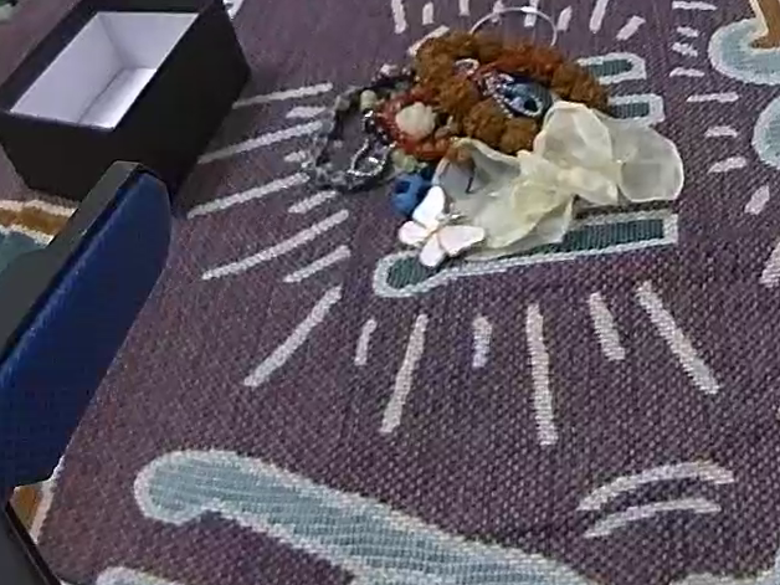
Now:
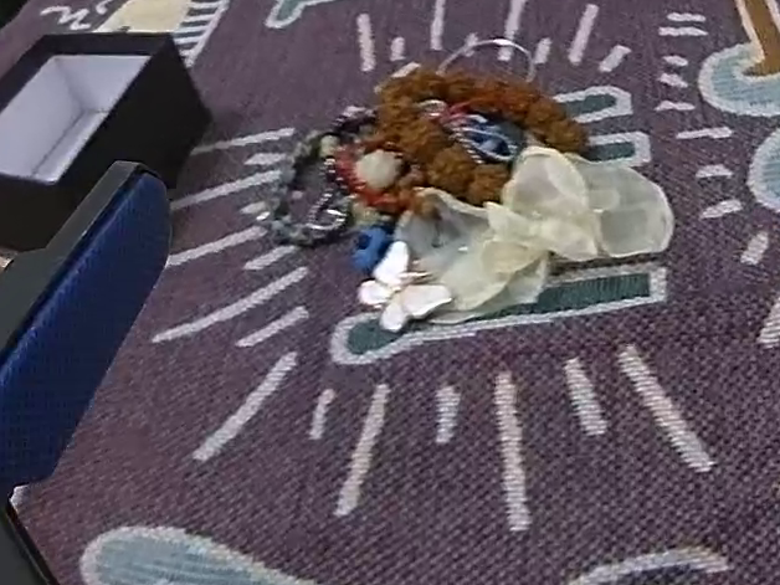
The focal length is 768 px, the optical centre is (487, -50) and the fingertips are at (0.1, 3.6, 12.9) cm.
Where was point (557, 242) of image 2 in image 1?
[582, 188]
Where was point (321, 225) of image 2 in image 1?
[361, 172]
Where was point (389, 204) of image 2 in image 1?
[427, 152]
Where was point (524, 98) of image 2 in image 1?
[550, 60]
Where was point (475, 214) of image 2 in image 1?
[507, 161]
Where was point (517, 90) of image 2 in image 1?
[543, 52]
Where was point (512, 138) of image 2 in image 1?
[538, 96]
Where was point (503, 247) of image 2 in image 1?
[533, 191]
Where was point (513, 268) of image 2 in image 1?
[542, 211]
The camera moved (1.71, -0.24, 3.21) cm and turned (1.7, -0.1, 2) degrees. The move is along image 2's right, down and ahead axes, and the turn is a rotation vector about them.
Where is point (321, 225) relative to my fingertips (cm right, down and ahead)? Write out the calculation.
Same point in image 1: (361, 172)
Lens distortion: too large to triangulate
Depth by eye ≈ 30.7 cm
Right of the camera ≈ -7.1 cm
Down from the camera ≈ 11.7 cm
From the fingertips = (right, down, depth) − fingertips = (-7.1, 11.7, 30.7) − (0.1, 3.6, 12.9) = (-7.2, 8.1, 17.8) cm
Would closing now pinch that exact spot? no
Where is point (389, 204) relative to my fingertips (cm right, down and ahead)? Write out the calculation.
Same point in image 1: (427, 152)
Lens distortion: too large to triangulate
Depth by eye ≈ 29.7 cm
Right of the camera ≈ -4.0 cm
Down from the camera ≈ 10.3 cm
From the fingertips = (right, down, depth) − fingertips = (-4.0, 10.3, 29.7) − (0.1, 3.6, 12.9) = (-4.1, 6.7, 16.8) cm
Would closing now pinch that exact spot? no
